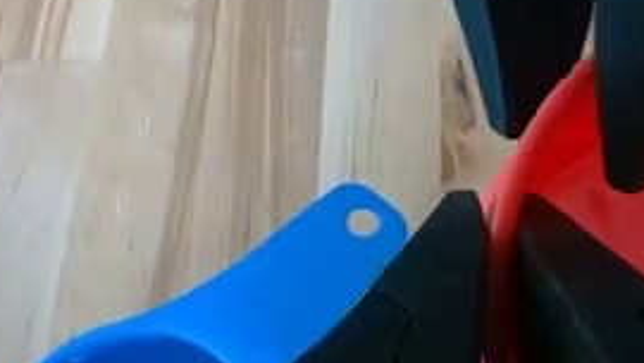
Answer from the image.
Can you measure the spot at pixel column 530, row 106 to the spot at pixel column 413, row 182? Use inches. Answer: 6.7 inches
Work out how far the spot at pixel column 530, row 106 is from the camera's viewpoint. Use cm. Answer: 11.0 centimetres
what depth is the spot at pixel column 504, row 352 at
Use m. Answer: 0.092 metres
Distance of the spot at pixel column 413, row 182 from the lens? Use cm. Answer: 28.0 centimetres
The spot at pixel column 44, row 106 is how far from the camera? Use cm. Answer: 31.2 centimetres
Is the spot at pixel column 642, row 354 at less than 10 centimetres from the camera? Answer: Yes
